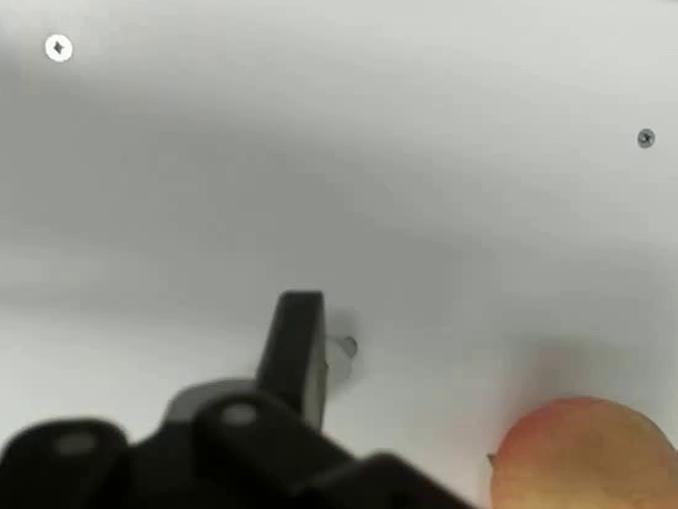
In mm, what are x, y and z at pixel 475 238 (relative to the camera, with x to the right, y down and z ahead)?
(53, -6, 344)

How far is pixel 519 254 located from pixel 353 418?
0.091 m

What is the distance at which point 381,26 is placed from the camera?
0.326 m

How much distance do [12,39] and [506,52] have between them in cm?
17.2

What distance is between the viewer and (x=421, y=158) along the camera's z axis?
1.100 feet

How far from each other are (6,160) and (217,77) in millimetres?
74

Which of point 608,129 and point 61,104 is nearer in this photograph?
point 61,104

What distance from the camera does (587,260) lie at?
1.170ft

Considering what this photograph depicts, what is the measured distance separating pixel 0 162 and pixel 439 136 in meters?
0.152

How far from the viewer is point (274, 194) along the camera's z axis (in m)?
0.323

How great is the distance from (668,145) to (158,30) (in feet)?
0.666

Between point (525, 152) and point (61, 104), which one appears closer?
point (61, 104)

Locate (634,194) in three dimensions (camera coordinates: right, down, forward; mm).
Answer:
(120, -24, 358)

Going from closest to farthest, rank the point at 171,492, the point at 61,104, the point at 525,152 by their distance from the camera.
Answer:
1. the point at 171,492
2. the point at 61,104
3. the point at 525,152

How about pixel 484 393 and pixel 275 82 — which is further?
pixel 484 393

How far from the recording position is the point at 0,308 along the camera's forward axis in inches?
12.01

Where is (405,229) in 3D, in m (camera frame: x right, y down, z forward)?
(0.025, -0.009, 0.337)

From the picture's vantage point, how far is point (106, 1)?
304 millimetres

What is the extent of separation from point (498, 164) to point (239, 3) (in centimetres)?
11.2

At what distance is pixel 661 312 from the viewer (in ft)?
1.204

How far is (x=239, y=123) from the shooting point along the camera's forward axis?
1.044 ft

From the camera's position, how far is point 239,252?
0.323m

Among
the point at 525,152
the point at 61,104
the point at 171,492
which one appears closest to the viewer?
the point at 171,492
